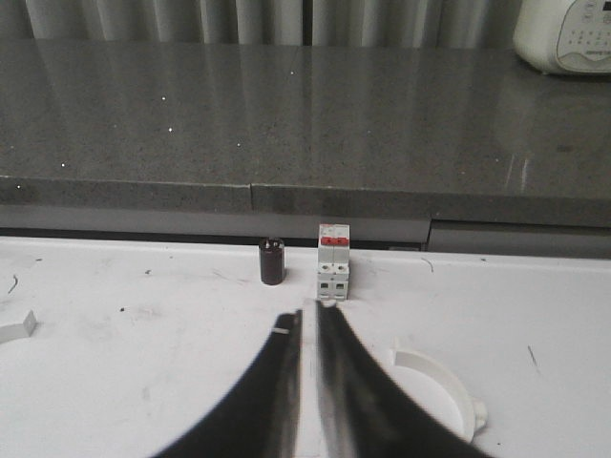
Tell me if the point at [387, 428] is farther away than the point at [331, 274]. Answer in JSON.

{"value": false}

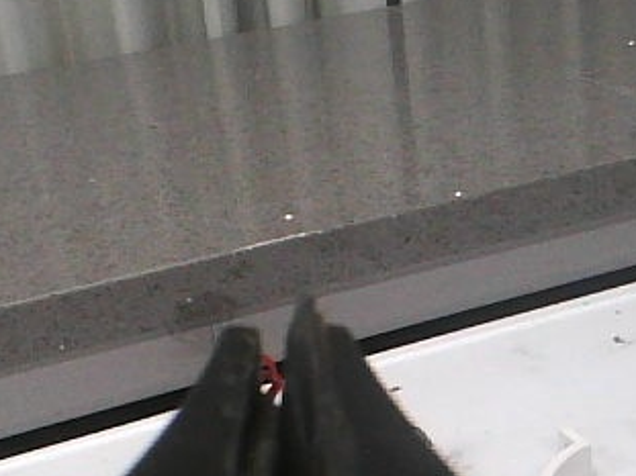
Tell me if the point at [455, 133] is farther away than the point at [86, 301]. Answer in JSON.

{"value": true}

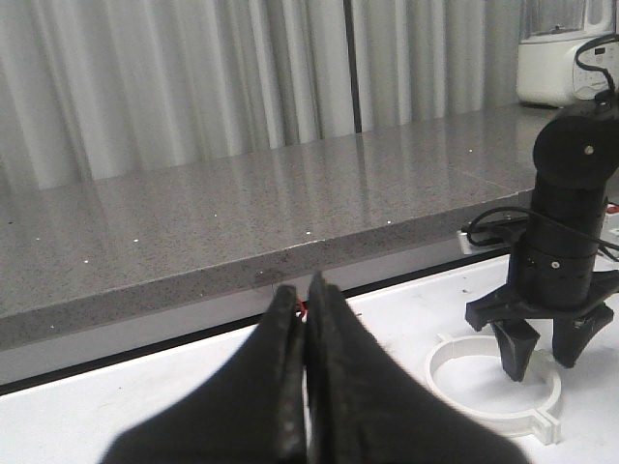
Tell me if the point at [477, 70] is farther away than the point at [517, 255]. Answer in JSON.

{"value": true}

